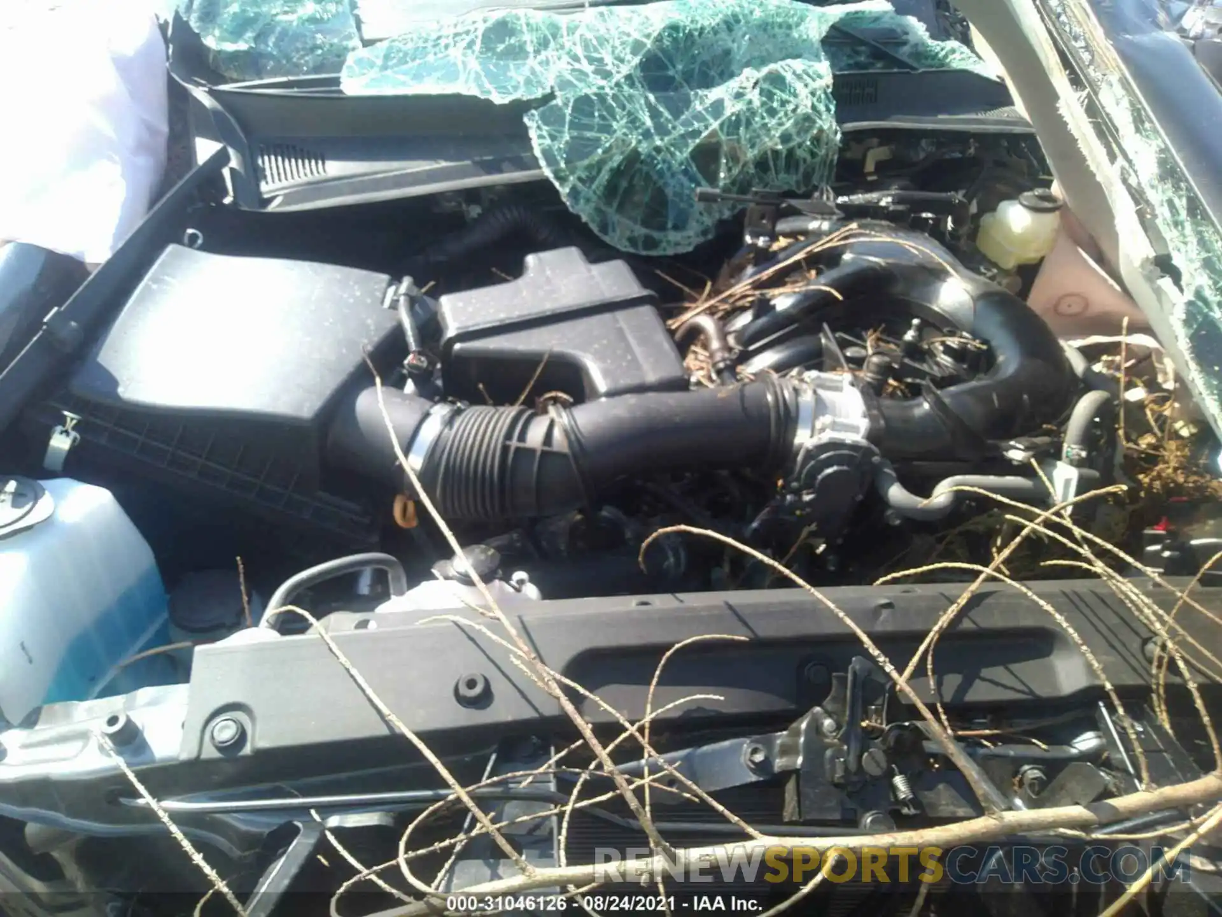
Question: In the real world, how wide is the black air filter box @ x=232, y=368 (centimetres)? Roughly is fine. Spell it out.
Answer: Thirty-three centimetres

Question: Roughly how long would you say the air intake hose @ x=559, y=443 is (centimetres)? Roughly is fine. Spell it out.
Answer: Forty-three centimetres

